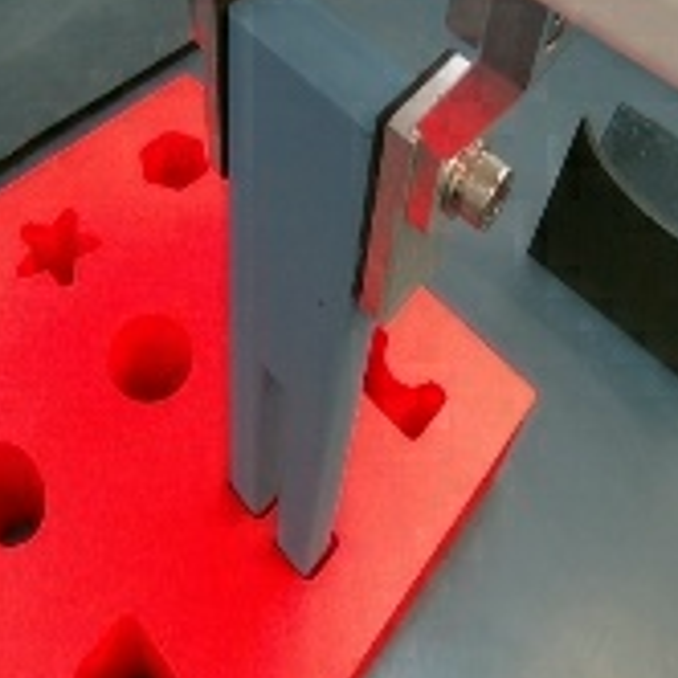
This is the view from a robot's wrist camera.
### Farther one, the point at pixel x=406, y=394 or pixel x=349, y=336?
Of the point at pixel x=406, y=394 and pixel x=349, y=336, the one farther from the camera is the point at pixel x=406, y=394.

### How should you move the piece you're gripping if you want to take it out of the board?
Keep a firm grip and pull it straight out along its length without twisting, so it doesn't jam.

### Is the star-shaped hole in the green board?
The board with it is red, not green.

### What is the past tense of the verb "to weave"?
Wove

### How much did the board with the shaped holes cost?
I can't tell from the photo.

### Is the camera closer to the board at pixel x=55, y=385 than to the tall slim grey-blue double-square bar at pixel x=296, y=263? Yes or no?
no

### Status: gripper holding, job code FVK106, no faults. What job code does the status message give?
FVK106

